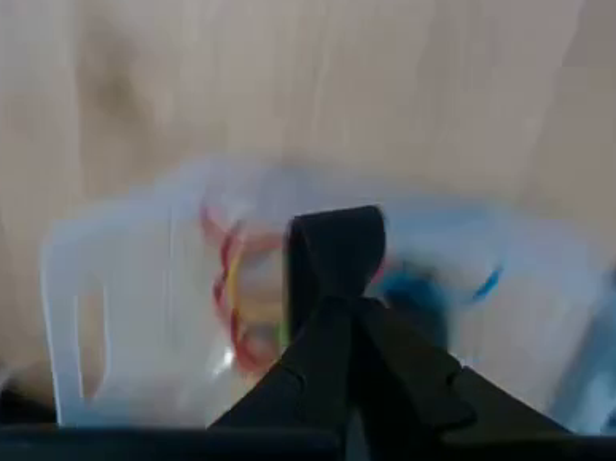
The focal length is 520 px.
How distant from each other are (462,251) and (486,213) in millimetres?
18

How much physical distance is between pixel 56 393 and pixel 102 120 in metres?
0.178

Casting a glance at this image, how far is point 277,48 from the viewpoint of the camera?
19.4 cm

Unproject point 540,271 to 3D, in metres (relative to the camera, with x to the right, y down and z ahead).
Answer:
(0.095, 0.017, 0.215)

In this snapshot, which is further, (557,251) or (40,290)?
(40,290)

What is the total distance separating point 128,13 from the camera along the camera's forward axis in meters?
0.197

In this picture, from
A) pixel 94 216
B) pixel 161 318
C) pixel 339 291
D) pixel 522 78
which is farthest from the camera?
pixel 161 318

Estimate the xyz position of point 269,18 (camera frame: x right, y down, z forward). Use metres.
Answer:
(-0.014, -0.079, 0.190)

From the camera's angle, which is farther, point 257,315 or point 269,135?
point 257,315

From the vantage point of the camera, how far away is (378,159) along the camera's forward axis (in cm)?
20.6

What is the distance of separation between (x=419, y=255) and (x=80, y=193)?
15.6cm

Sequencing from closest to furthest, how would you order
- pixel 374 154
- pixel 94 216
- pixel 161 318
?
pixel 374 154 < pixel 94 216 < pixel 161 318

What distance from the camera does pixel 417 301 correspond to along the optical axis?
0.216m

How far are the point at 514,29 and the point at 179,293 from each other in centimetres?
18.3

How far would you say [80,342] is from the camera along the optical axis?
0.279m

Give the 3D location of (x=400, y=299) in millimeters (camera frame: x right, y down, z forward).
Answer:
(38, 29, 214)

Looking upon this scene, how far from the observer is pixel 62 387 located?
0.975 ft

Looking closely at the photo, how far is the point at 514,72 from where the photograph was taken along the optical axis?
0.184 meters

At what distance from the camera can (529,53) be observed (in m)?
0.181

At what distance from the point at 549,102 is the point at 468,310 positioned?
92 mm

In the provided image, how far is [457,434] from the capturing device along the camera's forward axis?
0.056 m

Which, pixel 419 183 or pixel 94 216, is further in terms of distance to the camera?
pixel 94 216

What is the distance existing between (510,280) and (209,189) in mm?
134
